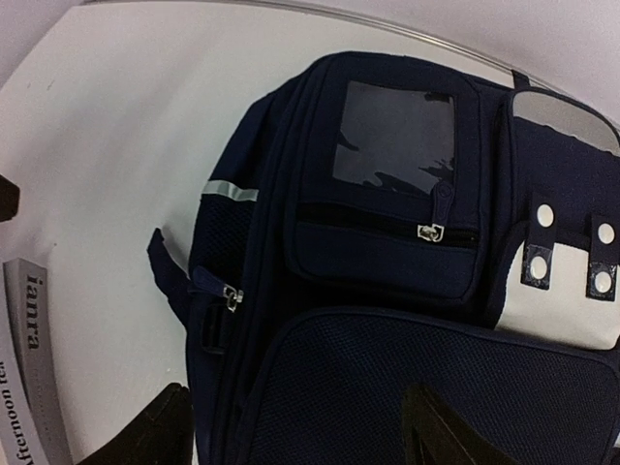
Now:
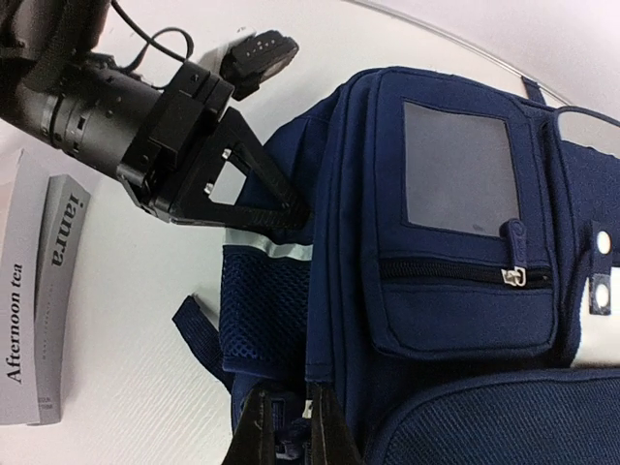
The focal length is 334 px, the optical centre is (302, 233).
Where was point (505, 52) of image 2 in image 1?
[427, 26]
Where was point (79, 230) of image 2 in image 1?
[46, 307]
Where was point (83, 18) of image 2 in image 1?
moved
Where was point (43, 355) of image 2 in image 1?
[48, 437]
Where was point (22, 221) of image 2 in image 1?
out of view
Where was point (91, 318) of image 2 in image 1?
[81, 390]
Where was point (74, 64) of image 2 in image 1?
out of view
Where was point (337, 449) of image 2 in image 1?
on the gripper
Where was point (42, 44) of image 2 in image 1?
out of view
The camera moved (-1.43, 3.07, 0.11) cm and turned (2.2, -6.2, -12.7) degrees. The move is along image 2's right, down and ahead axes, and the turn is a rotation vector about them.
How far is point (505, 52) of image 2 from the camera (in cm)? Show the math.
Same point in image 1: (427, 26)
Lens distortion: too large to triangulate
Depth by eye ≈ 34.5 cm
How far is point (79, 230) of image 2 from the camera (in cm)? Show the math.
Same point in image 1: (46, 307)
Lens distortion: too large to triangulate
Depth by eye ≈ 27.0 cm
